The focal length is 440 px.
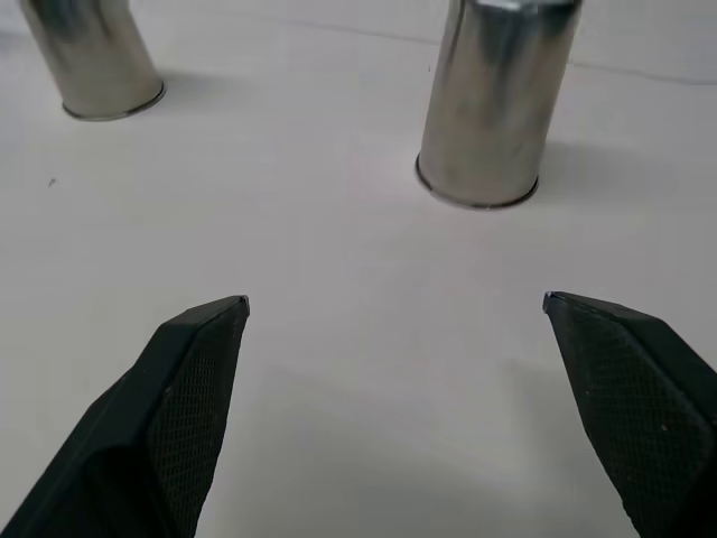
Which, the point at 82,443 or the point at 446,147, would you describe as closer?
the point at 82,443

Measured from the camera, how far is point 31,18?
0.23 meters

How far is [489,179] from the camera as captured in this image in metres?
0.20

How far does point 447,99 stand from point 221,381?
15.3cm

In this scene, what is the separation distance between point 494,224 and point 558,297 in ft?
0.33

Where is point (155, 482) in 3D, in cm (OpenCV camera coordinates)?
(-2.7, 2.9, 5.9)

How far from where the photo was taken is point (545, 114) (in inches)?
7.37

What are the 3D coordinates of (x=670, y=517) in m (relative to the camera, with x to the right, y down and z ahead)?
(0.046, 0.036, 0.063)

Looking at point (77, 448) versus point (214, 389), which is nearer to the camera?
point (77, 448)

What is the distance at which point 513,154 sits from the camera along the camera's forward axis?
193 millimetres

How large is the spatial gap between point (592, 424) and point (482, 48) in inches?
5.34

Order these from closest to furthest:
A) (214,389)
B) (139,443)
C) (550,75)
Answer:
(139,443), (214,389), (550,75)

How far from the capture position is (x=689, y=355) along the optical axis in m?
0.07

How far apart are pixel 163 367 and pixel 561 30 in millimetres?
171

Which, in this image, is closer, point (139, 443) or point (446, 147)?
point (139, 443)

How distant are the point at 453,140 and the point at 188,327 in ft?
0.51

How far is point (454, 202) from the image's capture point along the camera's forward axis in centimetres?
21.1

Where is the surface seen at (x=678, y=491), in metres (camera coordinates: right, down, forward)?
(0.046, 0.031, 0.061)

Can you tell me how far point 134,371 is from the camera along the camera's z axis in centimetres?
6.6

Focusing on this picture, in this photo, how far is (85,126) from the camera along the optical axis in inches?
9.83

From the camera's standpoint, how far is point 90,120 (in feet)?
0.83

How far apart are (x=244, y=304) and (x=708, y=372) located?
0.285 feet

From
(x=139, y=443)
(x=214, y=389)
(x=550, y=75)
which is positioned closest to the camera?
(x=139, y=443)
